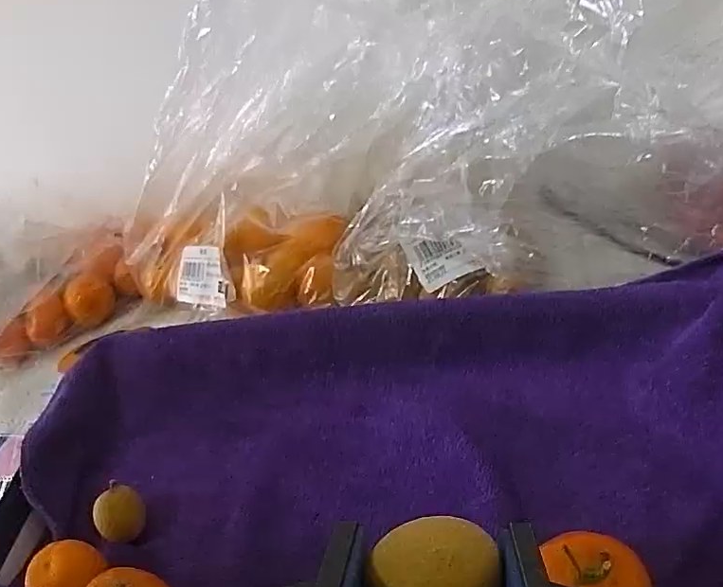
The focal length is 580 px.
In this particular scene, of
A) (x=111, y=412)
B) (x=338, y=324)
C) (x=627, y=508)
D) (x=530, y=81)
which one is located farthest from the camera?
(x=111, y=412)

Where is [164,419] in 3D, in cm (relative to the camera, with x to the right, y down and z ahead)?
(-10.2, 6.1, 28.3)

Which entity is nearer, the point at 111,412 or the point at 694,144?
the point at 694,144

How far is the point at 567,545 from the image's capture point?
0.448 feet

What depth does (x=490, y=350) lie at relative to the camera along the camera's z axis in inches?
9.68

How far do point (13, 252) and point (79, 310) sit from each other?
6.9 centimetres

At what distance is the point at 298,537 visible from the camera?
20.4 cm

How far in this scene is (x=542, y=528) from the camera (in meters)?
0.18

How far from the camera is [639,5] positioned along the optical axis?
0.640 feet

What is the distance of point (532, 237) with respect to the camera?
268mm

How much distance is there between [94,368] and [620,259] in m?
0.28

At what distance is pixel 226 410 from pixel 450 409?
11.1cm

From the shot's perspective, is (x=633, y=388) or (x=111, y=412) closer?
(x=633, y=388)

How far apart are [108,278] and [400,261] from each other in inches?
9.96

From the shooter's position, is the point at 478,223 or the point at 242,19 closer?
the point at 478,223

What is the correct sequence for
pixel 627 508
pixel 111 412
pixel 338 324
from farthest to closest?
pixel 111 412, pixel 338 324, pixel 627 508

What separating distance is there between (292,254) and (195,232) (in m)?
0.08

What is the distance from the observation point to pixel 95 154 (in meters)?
0.46

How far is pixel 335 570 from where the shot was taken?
0.09 m

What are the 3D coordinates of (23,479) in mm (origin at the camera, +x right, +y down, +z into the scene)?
(-164, 80, 234)

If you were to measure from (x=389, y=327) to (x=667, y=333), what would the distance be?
0.394 feet

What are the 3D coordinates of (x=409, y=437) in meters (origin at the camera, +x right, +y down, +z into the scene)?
(0.019, 0.058, 0.230)

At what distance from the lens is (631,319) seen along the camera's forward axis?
0.735 feet
